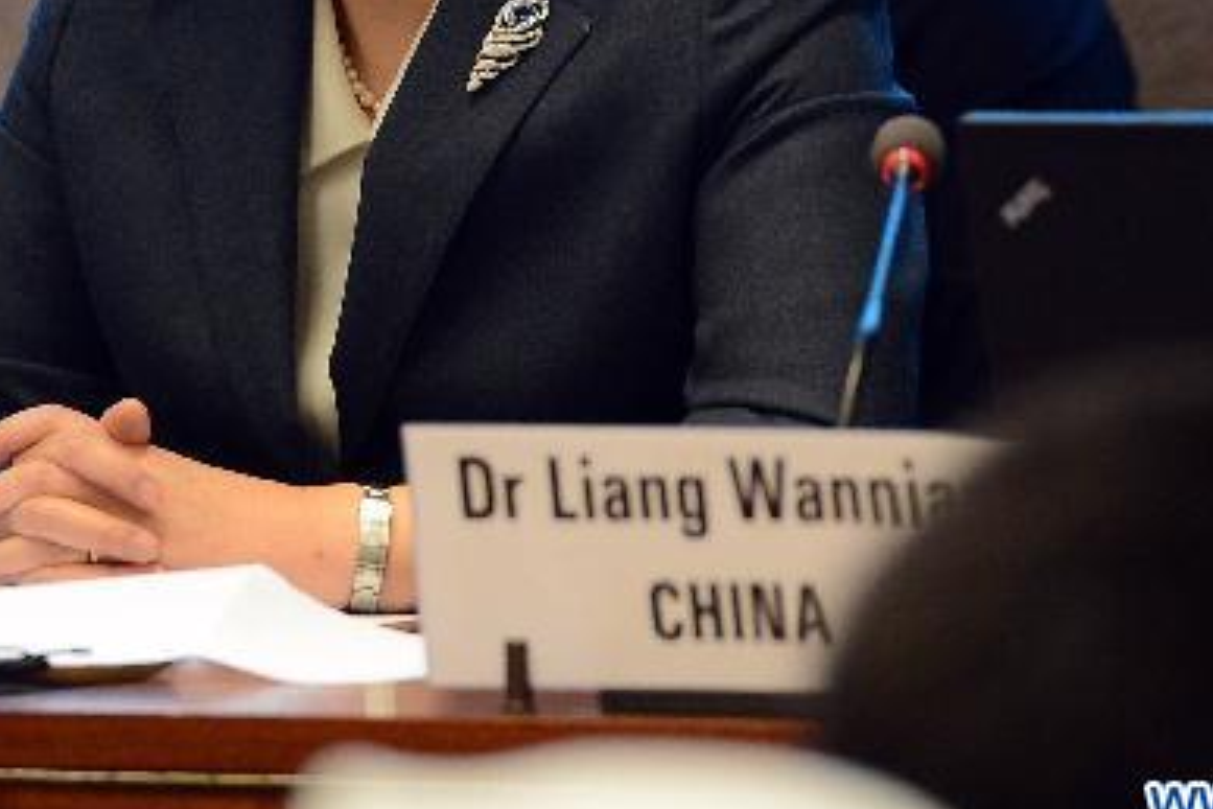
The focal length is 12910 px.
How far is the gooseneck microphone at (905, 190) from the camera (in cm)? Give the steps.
Opposite edges: (921, 115), (845, 422)
True size parallel to the image plane ≈ 10.5 cm
Size in the image = √((921 − 845)² + (422 − 115)²) = 316 px
Depth = focal length × true size / size in the image = 12910 × 10.5 / 316 = 429.0 cm
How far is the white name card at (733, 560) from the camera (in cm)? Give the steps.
Opposite edges: (403, 438), (992, 445)
True size parallel to the image plane ≈ 18.8 cm
Size in the image = √((992 − 403)² + (445 − 438)²) = 589 px
Depth = focal length × true size / size in the image = 12910 × 18.8 / 589 = 412.1 cm
